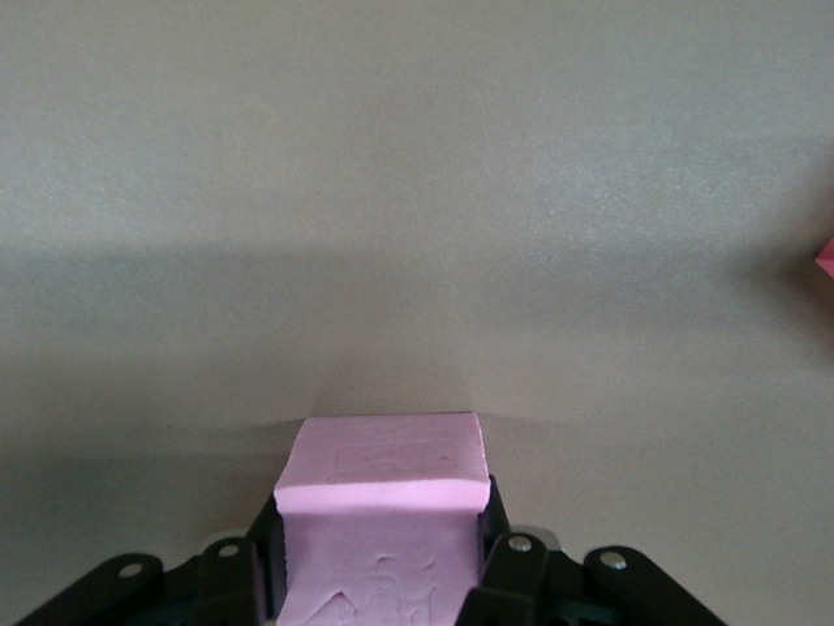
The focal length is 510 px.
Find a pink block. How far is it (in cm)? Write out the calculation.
Pixel: (381, 496)
Edges: (284, 519), (476, 519)
Size in the image = 476 − 284 = 192 px
Actual size ≈ 5.0 cm
Depth = focal length × actual size / size in the image = 510 × 5.0 / 192 = 13.3 cm
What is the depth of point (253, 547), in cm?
11.5
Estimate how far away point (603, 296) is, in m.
0.182
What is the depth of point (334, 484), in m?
0.129
